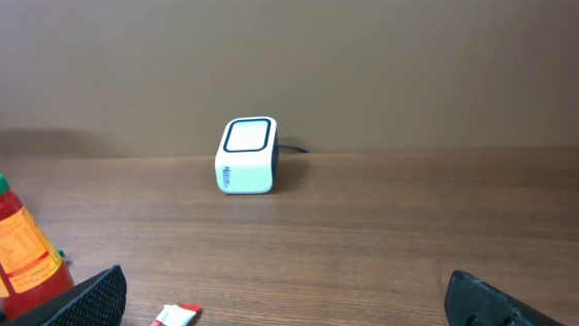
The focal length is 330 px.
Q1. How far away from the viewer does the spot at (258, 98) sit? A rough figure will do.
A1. It's 0.62 metres away.

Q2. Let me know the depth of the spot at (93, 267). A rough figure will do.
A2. It's roughly 0.40 metres from the lens.

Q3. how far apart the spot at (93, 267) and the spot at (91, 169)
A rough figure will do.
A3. About 0.35 metres, straight-line.

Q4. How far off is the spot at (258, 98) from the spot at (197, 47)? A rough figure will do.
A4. Roughly 0.14 metres.

